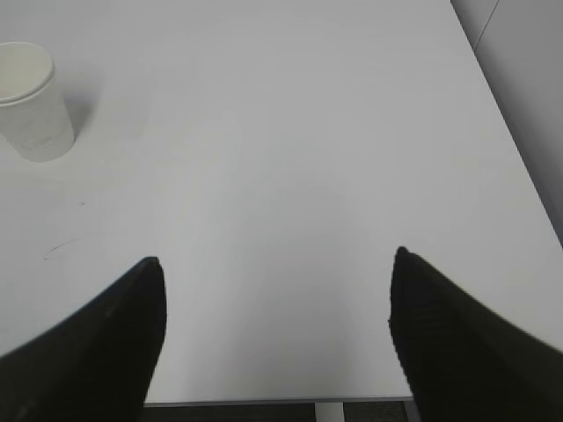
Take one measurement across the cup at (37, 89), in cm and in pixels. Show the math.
Physical size ≈ 10.5 cm
Opposite edges: (37, 45), (37, 162)
Apparent size = 162 − 45 = 117 px
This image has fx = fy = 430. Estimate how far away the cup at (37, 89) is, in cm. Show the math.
Depth = focal length × physical size / apparent size = 430 × 10.5 / 117 = 38.6 cm
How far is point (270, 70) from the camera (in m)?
0.508
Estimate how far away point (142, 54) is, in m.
0.507
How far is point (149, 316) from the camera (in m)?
0.106
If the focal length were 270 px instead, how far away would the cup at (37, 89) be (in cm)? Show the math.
Depth = focal length × physical size / apparent size = 270 × 10.5 / 117 = 24.2 cm
